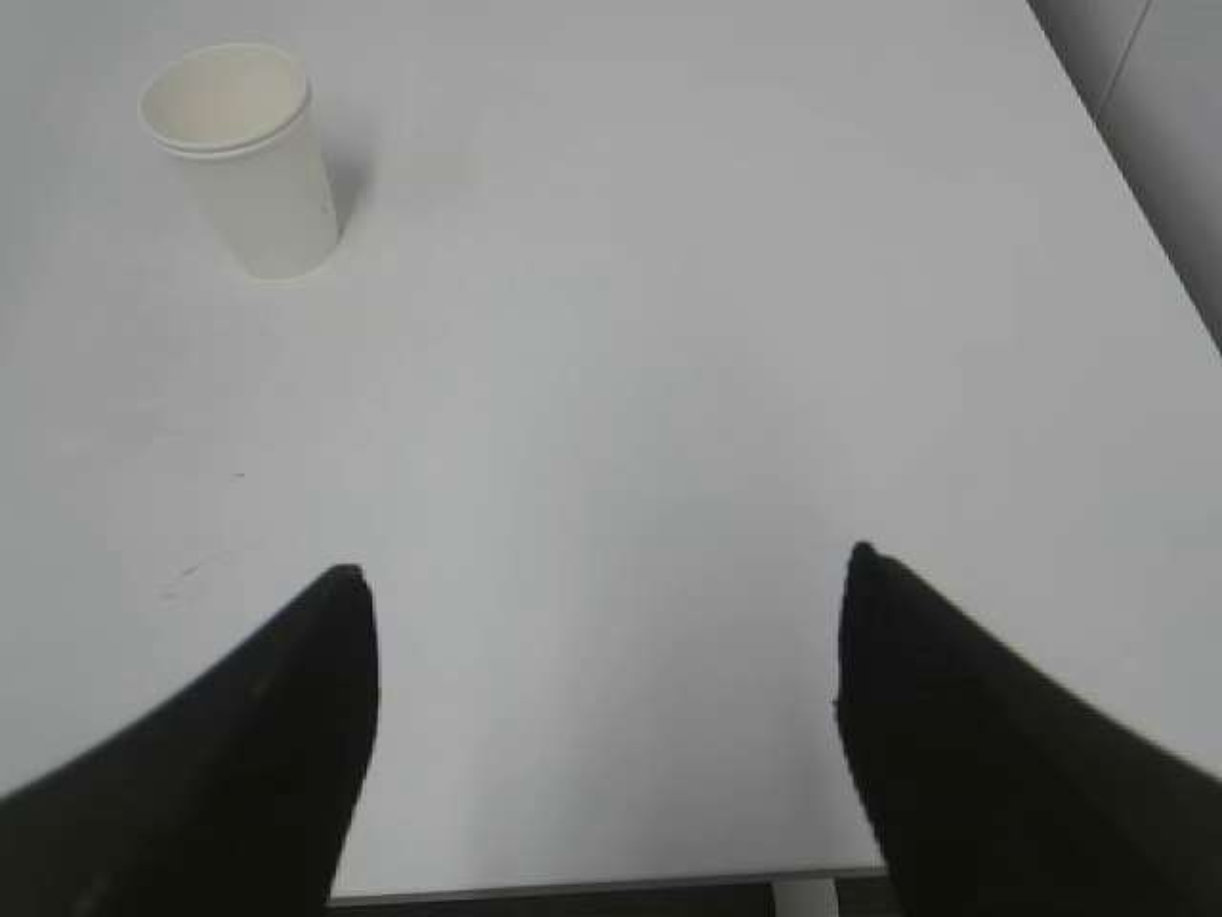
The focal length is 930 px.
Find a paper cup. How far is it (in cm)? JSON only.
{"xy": [243, 161], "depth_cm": 40.0}
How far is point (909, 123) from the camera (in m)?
0.521
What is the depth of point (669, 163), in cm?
50.7
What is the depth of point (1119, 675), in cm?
34.0
